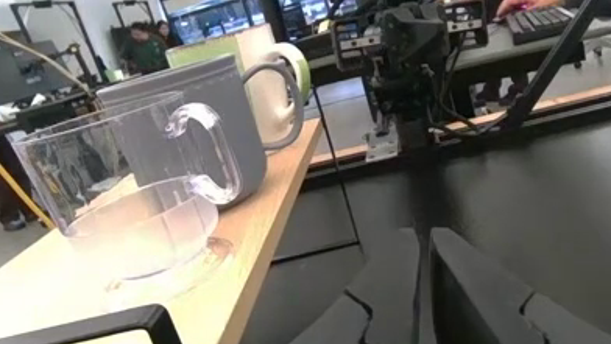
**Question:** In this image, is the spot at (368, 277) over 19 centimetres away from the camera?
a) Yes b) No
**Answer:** b

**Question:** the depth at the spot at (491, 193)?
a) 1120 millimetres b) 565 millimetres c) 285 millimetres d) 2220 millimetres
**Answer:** b

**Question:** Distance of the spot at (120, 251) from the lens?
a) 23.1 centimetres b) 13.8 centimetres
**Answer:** a

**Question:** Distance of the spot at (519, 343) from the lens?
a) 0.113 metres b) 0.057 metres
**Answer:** b

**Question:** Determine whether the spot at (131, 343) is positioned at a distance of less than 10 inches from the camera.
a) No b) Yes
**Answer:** b

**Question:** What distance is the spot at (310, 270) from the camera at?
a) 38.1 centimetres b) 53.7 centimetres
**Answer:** b

